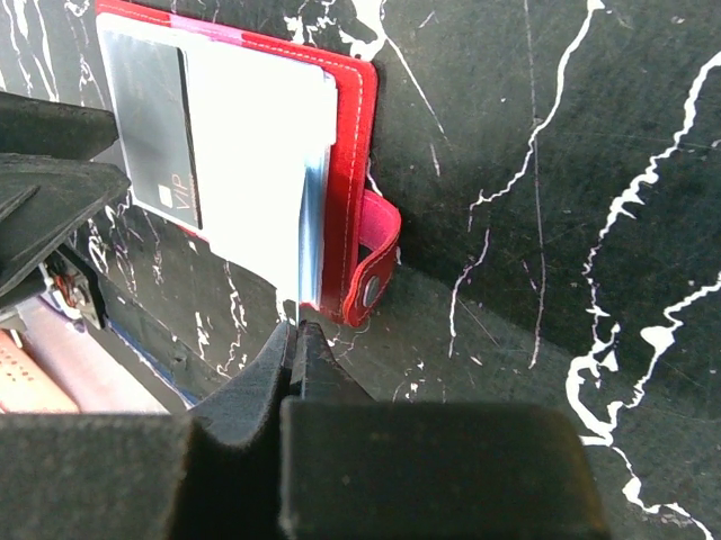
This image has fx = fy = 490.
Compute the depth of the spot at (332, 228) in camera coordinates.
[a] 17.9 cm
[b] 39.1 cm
a
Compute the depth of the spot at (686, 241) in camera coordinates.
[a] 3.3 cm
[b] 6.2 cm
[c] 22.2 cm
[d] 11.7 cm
d
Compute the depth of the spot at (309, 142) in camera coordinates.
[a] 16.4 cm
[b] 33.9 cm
a
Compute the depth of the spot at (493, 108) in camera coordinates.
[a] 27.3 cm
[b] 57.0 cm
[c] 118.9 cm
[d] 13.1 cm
d
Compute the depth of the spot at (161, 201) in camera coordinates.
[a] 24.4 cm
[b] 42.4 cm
a
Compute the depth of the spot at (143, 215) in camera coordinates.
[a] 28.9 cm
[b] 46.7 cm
a
